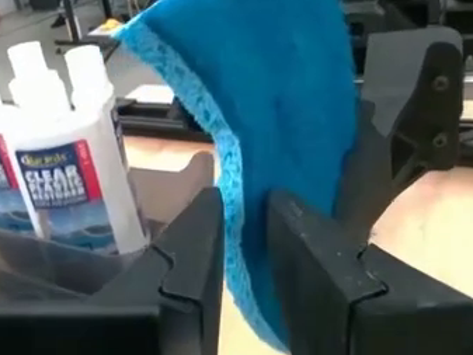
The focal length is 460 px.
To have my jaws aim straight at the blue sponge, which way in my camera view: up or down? Up, in the image.
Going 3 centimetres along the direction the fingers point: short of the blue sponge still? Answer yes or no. No.
